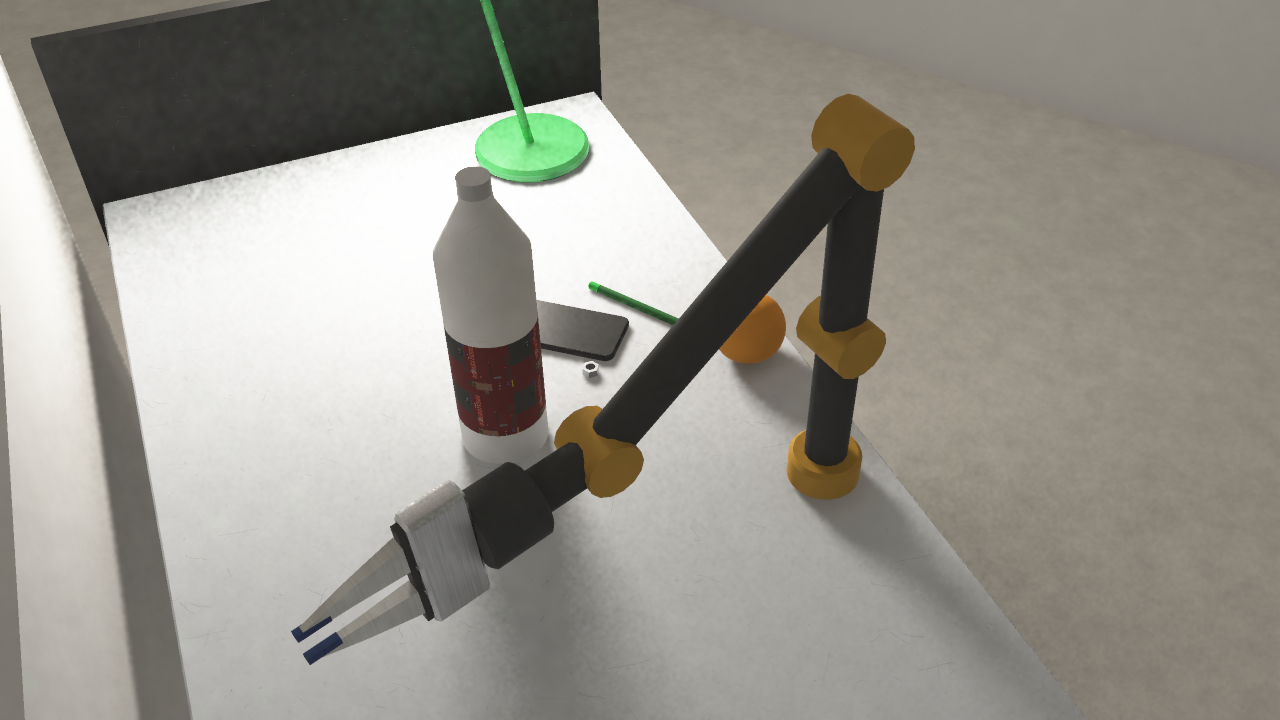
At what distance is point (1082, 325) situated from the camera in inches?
109.59

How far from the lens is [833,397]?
1.09 metres

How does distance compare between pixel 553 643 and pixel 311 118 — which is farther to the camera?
pixel 311 118

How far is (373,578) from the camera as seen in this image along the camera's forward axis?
3.001 ft

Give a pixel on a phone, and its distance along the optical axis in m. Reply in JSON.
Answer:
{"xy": [580, 331], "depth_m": 1.340}

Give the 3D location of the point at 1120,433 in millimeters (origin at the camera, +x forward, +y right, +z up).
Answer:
(2531, 999, -153)

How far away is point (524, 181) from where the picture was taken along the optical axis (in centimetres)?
156.3

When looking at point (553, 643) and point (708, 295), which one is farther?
point (553, 643)

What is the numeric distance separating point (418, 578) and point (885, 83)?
2960 mm

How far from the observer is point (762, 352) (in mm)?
1272

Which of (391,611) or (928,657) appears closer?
(391,611)

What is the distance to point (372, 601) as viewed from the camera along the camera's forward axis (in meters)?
1.09

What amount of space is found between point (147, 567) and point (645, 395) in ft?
2.29

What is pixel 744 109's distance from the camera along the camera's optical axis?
3.50 meters

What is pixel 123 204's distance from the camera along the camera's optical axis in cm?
154.5

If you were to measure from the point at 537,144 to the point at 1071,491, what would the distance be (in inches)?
54.87

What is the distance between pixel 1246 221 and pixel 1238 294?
313 millimetres

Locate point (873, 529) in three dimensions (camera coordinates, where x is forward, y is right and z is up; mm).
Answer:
(1139, 219, -159)
